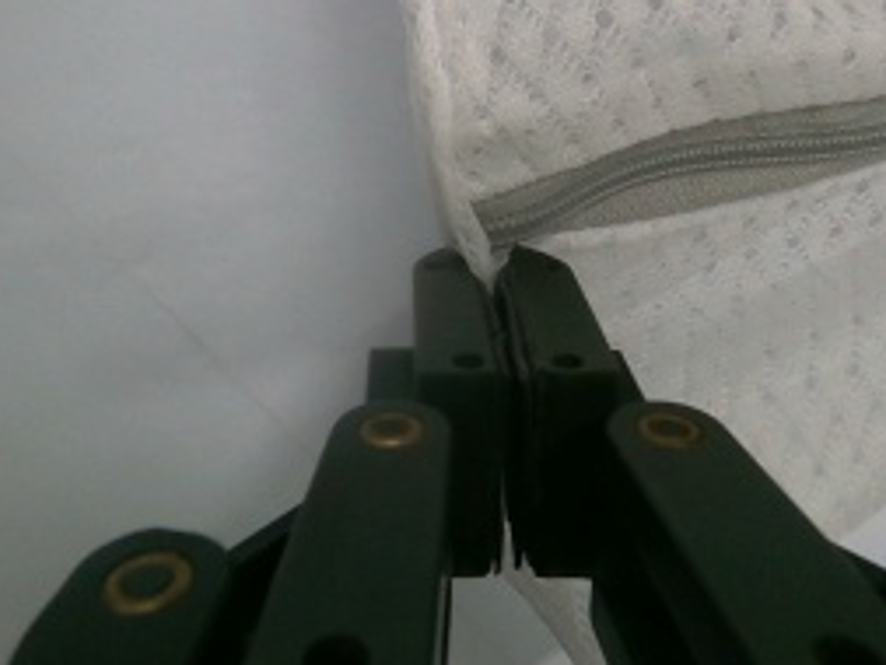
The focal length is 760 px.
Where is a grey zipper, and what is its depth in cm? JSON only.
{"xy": [737, 159], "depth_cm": 13.6}
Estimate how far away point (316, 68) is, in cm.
12.9
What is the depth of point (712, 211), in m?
0.133
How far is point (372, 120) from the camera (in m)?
0.132
